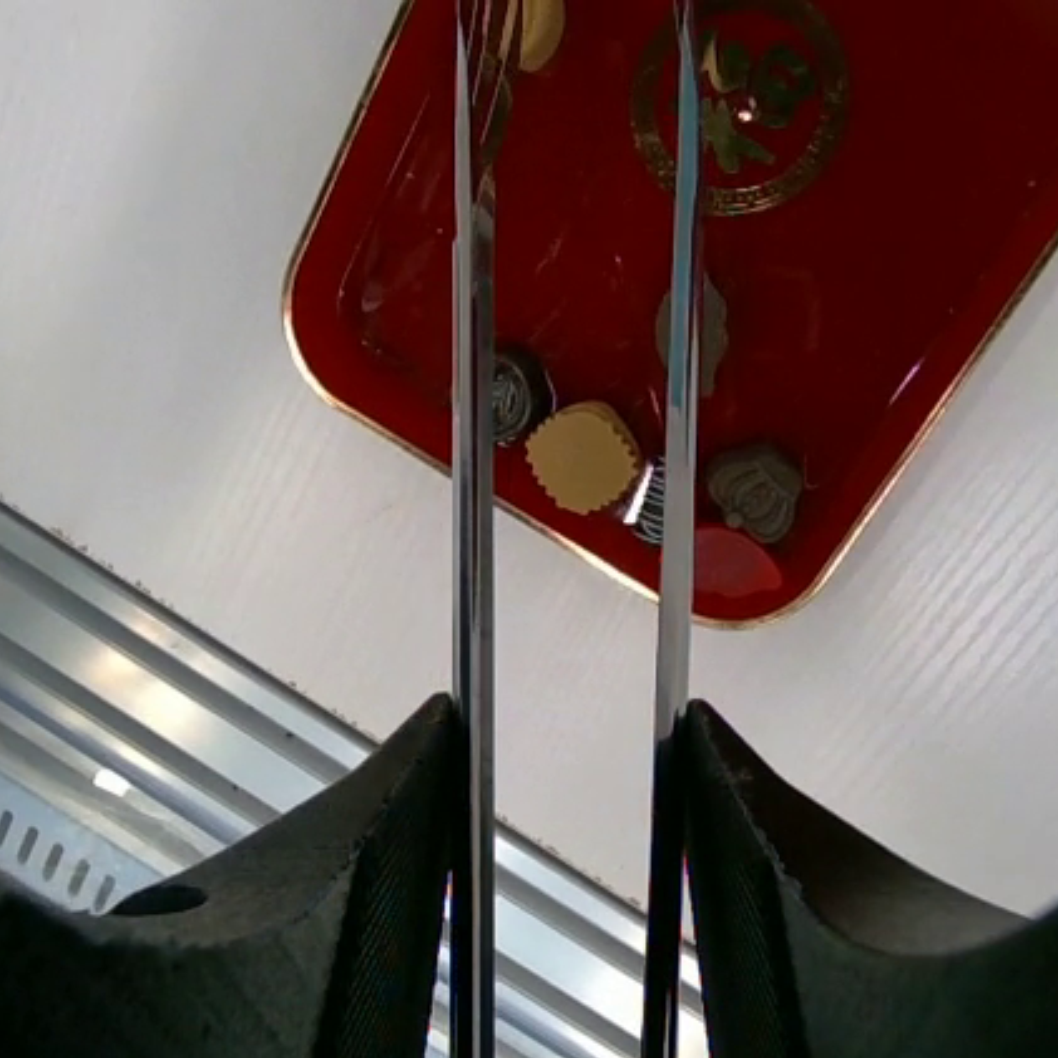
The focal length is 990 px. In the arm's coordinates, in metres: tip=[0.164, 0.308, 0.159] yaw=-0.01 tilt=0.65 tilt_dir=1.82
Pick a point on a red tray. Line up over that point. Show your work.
Red tray: pixel (953, 126)
Going straight down, the gripper lands at: (665, 554)
Gap right in the image: about 0.068 m
Gap up in the image: about 0.110 m
Image right, in the arm's axes = (cos(yaw), sin(yaw)) = (cos(-0.01), sin(-0.01)) = (1.000, -0.010)
Image up, in the arm's axes = (-sin(yaw), cos(yaw)) = (0.010, 1.000)
Move = gap right * image right + gap up * image up = 0.068 * (1.000, -0.010) + 0.110 * (0.010, 1.000) = (0.069, 0.109) m
Goal = tip + move = (0.164, 0.308) + (0.069, 0.109) = (0.233, 0.417) m
Length of the move = sqrt(0.069^2 + 0.109^2) = 0.129 m
Lined up already (within 0.02 m)? 0.129 >= 0.02, so no
